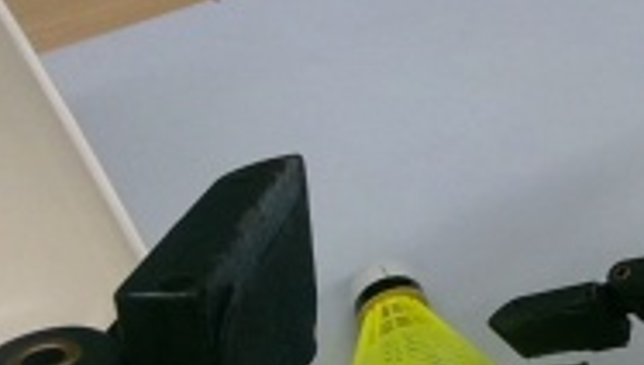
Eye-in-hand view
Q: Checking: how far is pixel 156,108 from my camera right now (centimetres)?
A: 35.3 cm.
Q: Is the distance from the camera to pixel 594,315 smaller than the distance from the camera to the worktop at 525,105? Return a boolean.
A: True
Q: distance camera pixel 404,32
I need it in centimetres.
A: It's about 38.8 cm away.
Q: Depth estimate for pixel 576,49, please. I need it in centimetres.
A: 38.3 cm, roughly.
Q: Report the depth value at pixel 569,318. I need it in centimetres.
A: The camera is 21.6 cm from pixel 569,318.
